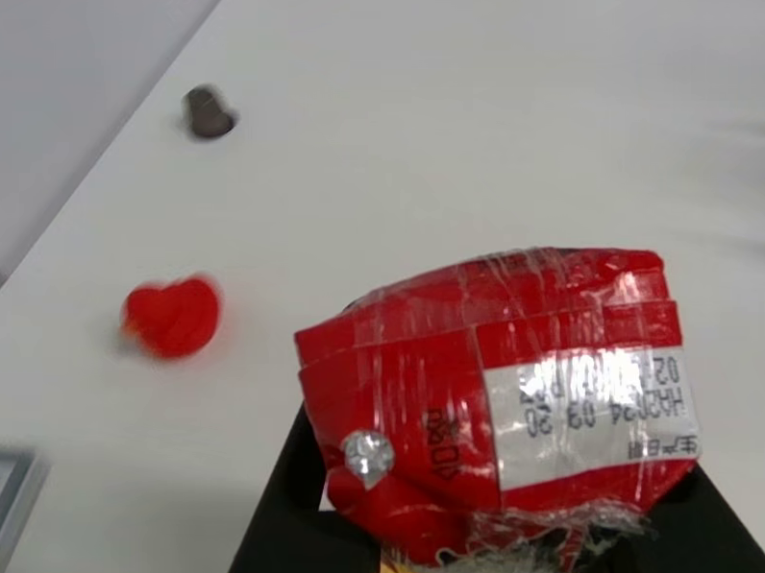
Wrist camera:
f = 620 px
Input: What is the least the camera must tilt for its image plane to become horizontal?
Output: around 38 deg
